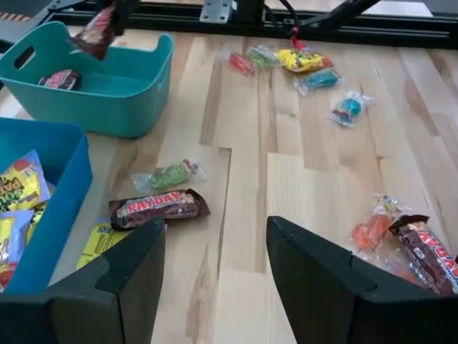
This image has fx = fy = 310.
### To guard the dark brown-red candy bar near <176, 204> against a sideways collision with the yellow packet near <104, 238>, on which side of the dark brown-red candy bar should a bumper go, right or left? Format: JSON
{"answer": "left"}

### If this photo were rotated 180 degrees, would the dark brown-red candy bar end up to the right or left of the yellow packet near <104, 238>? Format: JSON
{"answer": "left"}

